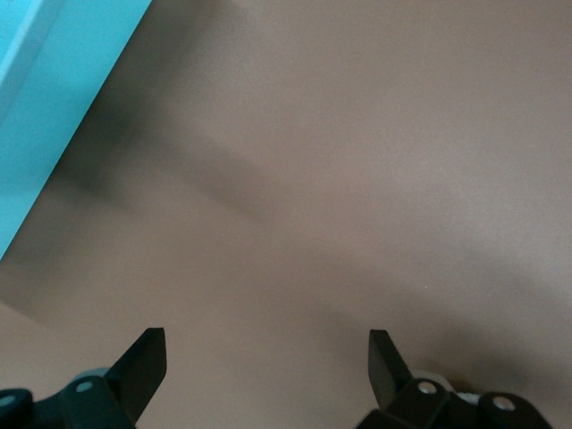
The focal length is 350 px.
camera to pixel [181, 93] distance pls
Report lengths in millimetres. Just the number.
263
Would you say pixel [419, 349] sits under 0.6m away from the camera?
Yes.
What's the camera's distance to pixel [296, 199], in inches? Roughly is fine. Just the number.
11
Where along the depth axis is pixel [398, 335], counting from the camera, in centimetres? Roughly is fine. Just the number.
31
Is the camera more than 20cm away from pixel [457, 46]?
Yes.
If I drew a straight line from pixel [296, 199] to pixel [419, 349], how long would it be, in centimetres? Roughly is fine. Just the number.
18
